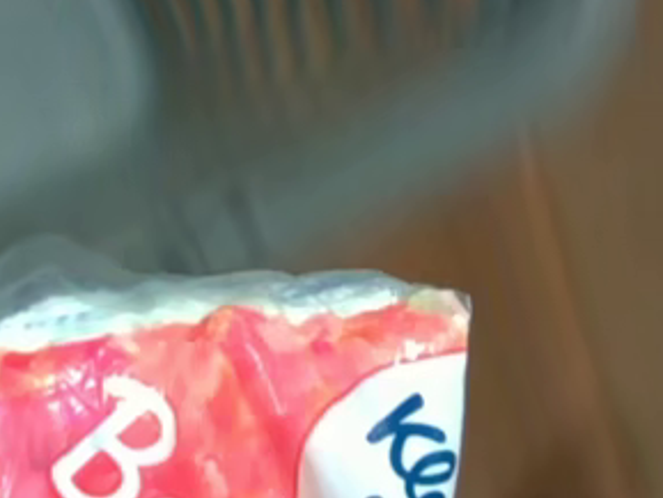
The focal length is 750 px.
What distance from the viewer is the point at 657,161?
0.547 meters

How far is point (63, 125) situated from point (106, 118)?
1.05 inches

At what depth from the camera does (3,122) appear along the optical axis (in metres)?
0.384

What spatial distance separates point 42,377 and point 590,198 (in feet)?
1.896

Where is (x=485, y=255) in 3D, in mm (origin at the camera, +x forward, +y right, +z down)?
(584, 111, 6)

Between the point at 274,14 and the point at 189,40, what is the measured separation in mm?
64

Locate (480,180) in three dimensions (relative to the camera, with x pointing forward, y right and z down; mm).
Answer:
(585, 107, -50)

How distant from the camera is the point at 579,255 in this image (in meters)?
0.629

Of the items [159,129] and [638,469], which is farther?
[638,469]

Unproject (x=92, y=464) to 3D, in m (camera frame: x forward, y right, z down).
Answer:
(0.063, -0.021, 0.019)

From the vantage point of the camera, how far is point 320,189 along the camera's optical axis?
50.5cm

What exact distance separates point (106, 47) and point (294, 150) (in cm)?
13.7

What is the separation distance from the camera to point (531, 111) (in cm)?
60.0

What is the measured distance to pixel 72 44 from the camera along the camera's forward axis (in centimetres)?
40.7

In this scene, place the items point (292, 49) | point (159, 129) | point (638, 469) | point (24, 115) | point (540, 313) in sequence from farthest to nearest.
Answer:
point (638, 469) > point (540, 313) > point (292, 49) > point (159, 129) > point (24, 115)

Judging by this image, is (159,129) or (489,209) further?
(489,209)

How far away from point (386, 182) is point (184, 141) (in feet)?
0.501

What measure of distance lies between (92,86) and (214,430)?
38.6cm

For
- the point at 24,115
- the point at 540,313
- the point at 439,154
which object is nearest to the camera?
the point at 24,115

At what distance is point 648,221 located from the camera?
0.571 m

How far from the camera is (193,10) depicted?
459 millimetres

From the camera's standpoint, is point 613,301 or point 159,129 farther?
point 613,301

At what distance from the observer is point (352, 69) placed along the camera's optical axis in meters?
0.522
